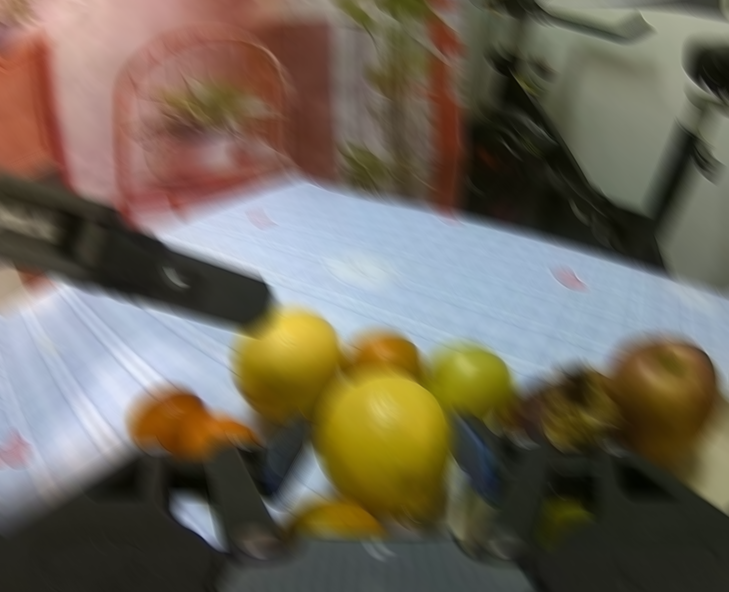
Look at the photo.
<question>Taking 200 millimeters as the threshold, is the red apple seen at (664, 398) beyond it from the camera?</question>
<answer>no</answer>
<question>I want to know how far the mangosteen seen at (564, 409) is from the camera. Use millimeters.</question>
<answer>133 millimeters or so.</answer>
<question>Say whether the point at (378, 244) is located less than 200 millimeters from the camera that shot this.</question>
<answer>no</answer>
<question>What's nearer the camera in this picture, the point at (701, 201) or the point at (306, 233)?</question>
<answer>The point at (306, 233), it seems.</answer>
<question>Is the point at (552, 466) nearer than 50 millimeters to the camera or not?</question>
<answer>no</answer>
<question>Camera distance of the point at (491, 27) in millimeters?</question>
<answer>I'd estimate 1290 millimeters.</answer>
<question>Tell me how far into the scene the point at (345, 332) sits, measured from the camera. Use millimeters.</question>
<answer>Maybe 282 millimeters.</answer>
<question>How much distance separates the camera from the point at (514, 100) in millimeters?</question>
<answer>1034 millimeters from the camera.</answer>
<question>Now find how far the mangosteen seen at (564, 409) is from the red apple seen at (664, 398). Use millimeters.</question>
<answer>approx 53 millimeters</answer>
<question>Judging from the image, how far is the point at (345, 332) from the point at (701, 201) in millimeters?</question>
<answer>Close to 1104 millimeters.</answer>
